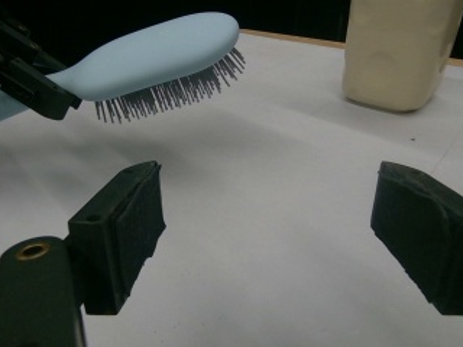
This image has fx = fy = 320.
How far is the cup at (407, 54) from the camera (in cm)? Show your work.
Actual size ≈ 8.9 cm
Opposite edges: (344, 51), (448, 57)
Size in pixels = √((448 - 344)² + (57 - 51)²) = 104 px
Depth = focal length · actual size / size in pixels = 320 · 8.9 / 104 = 27.4 cm
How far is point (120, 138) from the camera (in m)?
0.298
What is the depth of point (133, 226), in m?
0.079
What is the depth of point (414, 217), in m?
0.083
